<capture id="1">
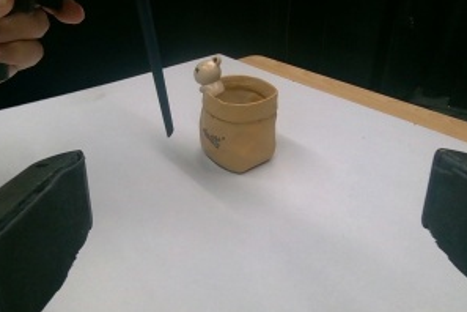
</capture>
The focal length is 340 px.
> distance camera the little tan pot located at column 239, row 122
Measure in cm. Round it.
32 centimeters
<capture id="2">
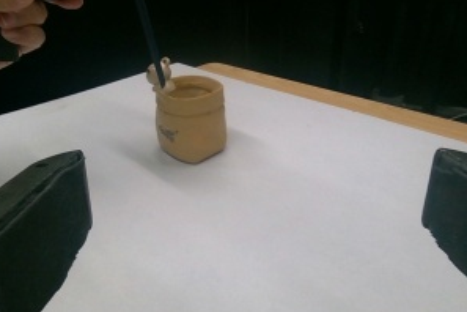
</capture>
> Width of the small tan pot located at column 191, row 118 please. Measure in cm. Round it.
7 centimeters
